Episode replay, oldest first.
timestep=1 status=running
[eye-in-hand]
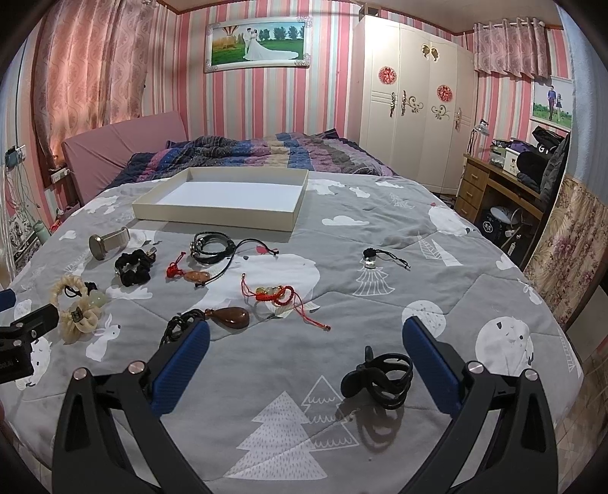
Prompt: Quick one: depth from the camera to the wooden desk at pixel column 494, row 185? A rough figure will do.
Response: 60 inches.

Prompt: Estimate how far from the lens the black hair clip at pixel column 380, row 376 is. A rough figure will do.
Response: 5 inches.

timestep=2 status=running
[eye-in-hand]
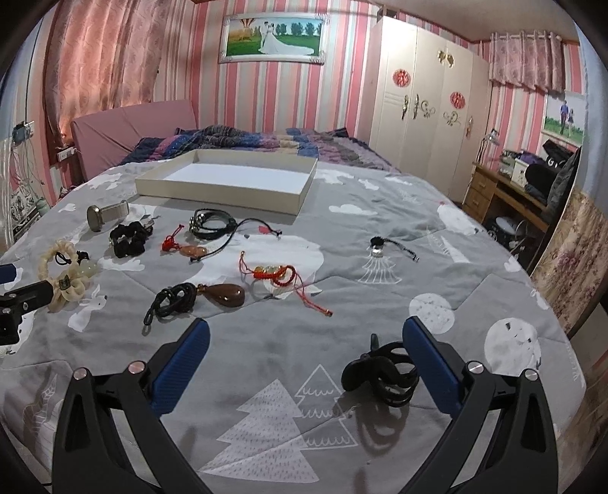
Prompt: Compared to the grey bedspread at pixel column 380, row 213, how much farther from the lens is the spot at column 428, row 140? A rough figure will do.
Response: 72 inches.

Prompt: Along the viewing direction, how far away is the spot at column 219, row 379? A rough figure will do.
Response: 5 inches.

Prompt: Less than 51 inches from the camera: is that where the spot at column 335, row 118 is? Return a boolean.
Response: False

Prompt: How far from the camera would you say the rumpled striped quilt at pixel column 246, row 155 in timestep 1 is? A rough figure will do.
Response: 67 inches.

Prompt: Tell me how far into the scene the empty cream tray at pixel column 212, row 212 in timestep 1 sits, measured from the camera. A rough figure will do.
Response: 14 inches.

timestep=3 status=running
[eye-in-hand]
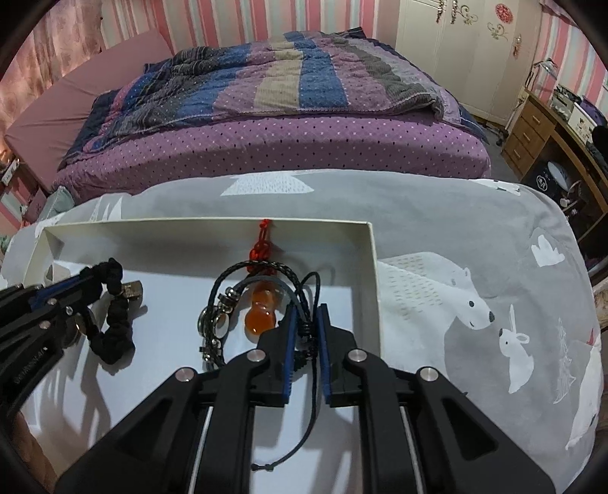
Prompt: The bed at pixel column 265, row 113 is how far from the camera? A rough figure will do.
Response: 27 inches.

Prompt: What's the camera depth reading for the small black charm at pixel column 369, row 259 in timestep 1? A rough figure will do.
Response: 12 inches.

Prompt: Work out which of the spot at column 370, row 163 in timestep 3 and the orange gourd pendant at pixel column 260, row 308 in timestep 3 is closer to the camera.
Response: The orange gourd pendant at pixel column 260, row 308 in timestep 3.

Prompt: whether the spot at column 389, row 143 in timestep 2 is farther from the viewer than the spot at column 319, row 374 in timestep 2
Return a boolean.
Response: True

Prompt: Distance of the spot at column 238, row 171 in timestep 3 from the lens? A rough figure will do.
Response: 30 inches.

